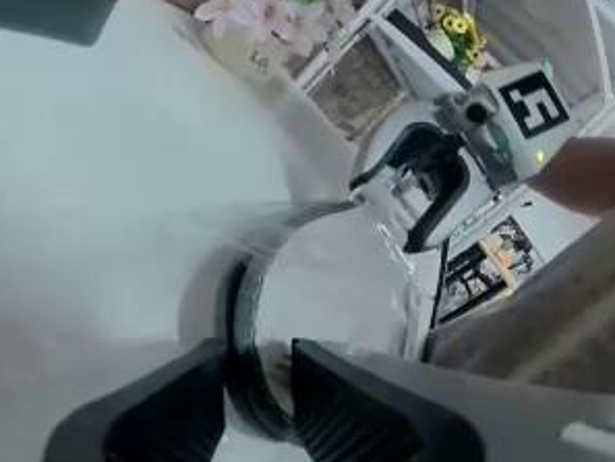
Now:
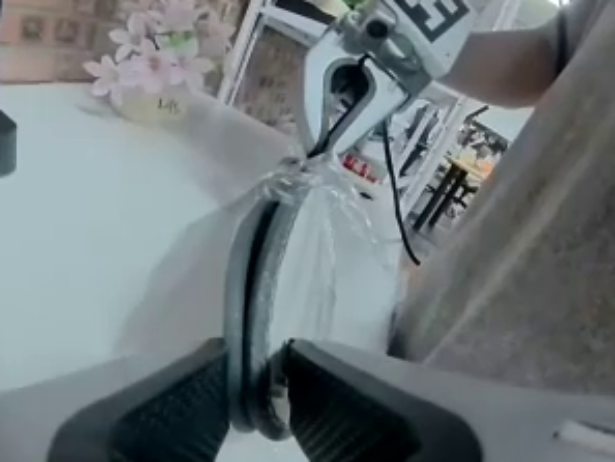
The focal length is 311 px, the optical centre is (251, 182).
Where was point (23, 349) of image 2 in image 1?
[27, 231]
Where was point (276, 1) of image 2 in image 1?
[388, 14]
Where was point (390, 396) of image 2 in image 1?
on the gripper
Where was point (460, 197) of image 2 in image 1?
[466, 280]
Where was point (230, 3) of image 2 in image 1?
out of view
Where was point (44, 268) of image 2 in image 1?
[89, 151]
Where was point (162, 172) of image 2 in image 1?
[236, 120]
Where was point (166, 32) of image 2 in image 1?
out of view
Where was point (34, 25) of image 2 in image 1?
out of view
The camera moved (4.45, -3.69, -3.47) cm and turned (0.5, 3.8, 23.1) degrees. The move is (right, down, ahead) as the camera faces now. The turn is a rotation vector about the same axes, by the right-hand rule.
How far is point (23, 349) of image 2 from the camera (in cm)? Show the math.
Same point in image 1: (27, 231)
Lens distortion: too large to triangulate
Depth ~ 14.1 cm
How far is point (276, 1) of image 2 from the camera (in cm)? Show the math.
Same point in image 1: (388, 14)
Lens distortion: too large to triangulate
Depth ~ 79.9 cm
